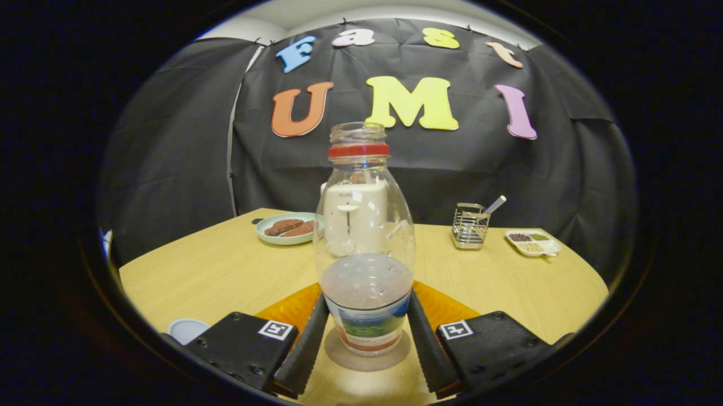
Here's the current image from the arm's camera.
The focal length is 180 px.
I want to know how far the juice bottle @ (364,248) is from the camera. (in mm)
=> The range from the camera to the juice bottle @ (364,248) is 89mm.
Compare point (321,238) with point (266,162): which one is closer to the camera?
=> Checking point (321,238) against point (266,162), the one with less depth is point (321,238).
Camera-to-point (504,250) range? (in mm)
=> Along the camera's viewing axis, point (504,250) is 340mm out.
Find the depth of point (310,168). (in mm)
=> The depth of point (310,168) is 678mm.
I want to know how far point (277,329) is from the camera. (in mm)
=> Point (277,329) lies at roughly 64mm from the camera.
